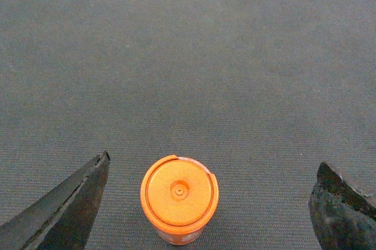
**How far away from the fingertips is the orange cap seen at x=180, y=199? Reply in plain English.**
The gap from the gripper tips to the orange cap seen at x=180, y=199 is around 5.2 cm.

